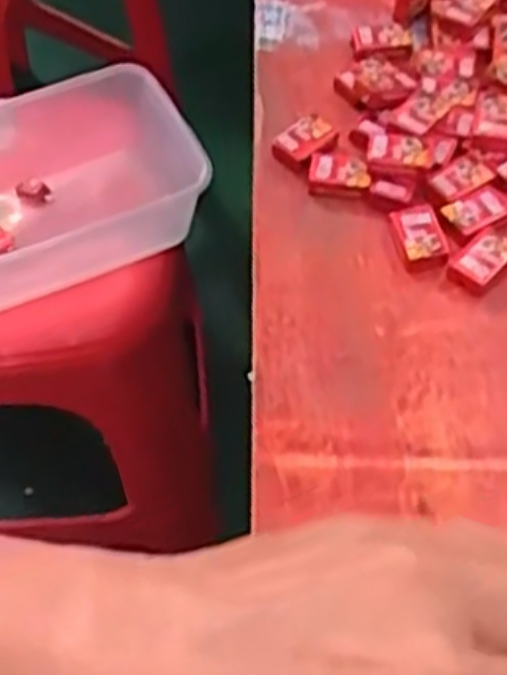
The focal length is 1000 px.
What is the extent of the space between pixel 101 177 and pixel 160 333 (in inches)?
6.75

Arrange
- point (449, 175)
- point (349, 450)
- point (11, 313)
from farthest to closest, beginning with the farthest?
point (11, 313)
point (449, 175)
point (349, 450)

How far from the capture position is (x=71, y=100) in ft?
2.618

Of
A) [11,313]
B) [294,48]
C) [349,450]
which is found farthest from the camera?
[11,313]

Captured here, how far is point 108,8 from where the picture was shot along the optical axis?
115.3 centimetres

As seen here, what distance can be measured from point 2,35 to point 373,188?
85.1 centimetres

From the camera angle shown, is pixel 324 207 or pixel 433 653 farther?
pixel 324 207

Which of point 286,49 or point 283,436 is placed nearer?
point 283,436

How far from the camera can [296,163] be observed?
1.397ft

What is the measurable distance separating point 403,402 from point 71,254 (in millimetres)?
433

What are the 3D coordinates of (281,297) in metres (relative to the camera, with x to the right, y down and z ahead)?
(0.011, -0.015, 0.389)

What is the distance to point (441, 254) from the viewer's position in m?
0.397

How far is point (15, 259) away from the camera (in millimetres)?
727

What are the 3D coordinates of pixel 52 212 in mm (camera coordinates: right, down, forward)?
(-169, -105, 839)

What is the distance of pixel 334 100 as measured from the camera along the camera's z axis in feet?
1.477

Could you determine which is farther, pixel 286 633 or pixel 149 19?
pixel 149 19

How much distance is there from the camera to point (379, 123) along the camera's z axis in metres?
0.426

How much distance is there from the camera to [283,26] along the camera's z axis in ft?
1.566

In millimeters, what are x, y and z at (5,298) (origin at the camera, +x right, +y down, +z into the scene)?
(-190, -30, 757)

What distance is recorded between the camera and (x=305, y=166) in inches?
16.77

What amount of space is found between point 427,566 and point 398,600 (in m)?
0.011

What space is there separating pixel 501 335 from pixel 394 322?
4.0 centimetres

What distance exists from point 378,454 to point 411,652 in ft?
0.456
